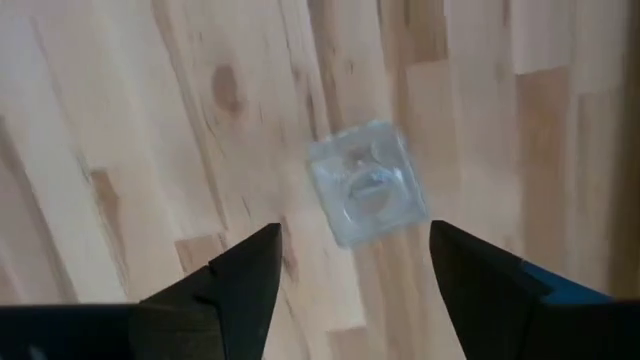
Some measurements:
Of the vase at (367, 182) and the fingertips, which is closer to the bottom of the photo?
The fingertips.
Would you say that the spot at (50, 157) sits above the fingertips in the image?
Yes.
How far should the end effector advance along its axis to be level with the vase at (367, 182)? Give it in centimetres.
Roughly 13 centimetres.
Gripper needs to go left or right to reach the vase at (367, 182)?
Right.
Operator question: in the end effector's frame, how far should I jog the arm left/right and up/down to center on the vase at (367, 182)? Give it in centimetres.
Right 2 centimetres, then down 3 centimetres.
